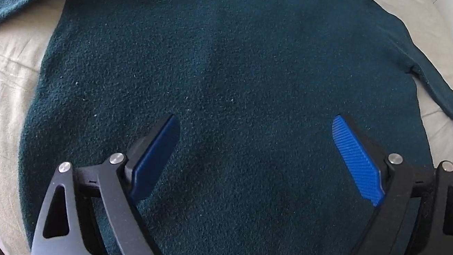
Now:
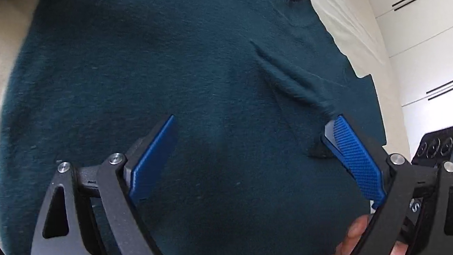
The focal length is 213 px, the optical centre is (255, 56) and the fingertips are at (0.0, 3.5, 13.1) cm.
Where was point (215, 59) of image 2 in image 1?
[204, 6]
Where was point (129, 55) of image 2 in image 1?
[130, 13]
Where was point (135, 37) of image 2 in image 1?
[133, 1]
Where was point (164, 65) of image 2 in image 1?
[158, 15]
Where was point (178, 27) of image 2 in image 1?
out of view
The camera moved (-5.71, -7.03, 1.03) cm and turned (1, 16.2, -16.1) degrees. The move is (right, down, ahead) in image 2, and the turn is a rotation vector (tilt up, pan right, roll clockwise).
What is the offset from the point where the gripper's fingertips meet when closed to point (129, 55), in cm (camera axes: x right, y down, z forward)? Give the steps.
Same point in image 1: (130, 13)
Lens distortion: too large to triangulate
Depth by eye ≈ 11.7 cm
Right of the camera ≈ -7.9 cm
Down from the camera ≈ -0.1 cm
From the fingertips = (right, down, depth) - fingertips = (-7.9, -0.1, 11.7) - (0.0, 3.5, 13.1) = (-7.9, -3.6, -1.4) cm
If I closed now, would that point be between the fingertips? no
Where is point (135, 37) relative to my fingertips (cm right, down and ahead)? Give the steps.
Same point in image 1: (133, 1)
Lens distortion: too large to triangulate
Depth by eye ≈ 12.4 cm
Right of the camera ≈ -7.9 cm
Down from the camera ≈ -1.2 cm
From the fingertips = (right, down, depth) - fingertips = (-7.9, -1.2, 12.4) - (0.0, 3.5, 13.1) = (-7.9, -4.7, -0.7) cm
If I closed now, would that point be between the fingertips? no
